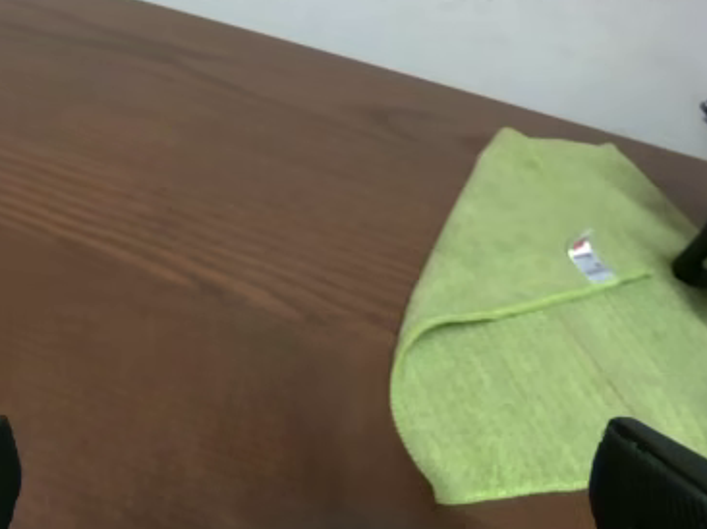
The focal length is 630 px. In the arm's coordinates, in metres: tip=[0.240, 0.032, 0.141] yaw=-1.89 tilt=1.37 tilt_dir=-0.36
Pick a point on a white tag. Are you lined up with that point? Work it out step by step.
White tag: at (593, 267)
Going straight down, the gripper lands: below the picture
Offset right in the picture ≈ 0.230 m
Offset up in the picture ≈ 0.256 m
Picture right, in the arm's axes = (cos(yaw), sin(yaw)) = (cos(-1.89), sin(-1.89)) = (-0.314, -0.949)
Picture up, in the arm's axes = (-sin(yaw), cos(yaw)) = (0.949, -0.314)
Move = offset right × picture right + offset up × picture up = 0.230 × (-0.314, -0.949) + 0.256 × (0.949, -0.314) = (0.171, -0.299) m
New position = tip + move = (0.240, 0.032) + (0.171, -0.299) = (0.411, -0.267) m
Length of the move = √(0.171² + (-0.299)²) = 0.344 m
Lined up (within 0.02 m)? 0.344 ≥ 0.02, so no
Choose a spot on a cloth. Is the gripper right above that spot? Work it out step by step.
Cloth: at (541, 352)
Going straight down, the gripper lands: below the picture
Offset right in the picture ≈ 0.167 m
Offset up in the picture ≈ 0.174 m
Picture right, in the arm's axes = (cos(yaw), sin(yaw)) = (cos(-1.89), sin(-1.89)) = (-0.314, -0.949)
Picture up, in the arm's axes = (-sin(yaw), cos(yaw)) = (0.949, -0.314)
Move = offset right × picture right + offset up × picture up = 0.167 × (-0.314, -0.949) + 0.174 × (0.949, -0.314) = (0.113, -0.213) m
New position = tip + move = (0.240, 0.032) + (0.113, -0.213) = (0.353, -0.181) m
Length of the move = √(0.113² + (-0.213)²) = 0.241 m
Lined up (within 0.02 m)? 0.241 ≥ 0.02, so no
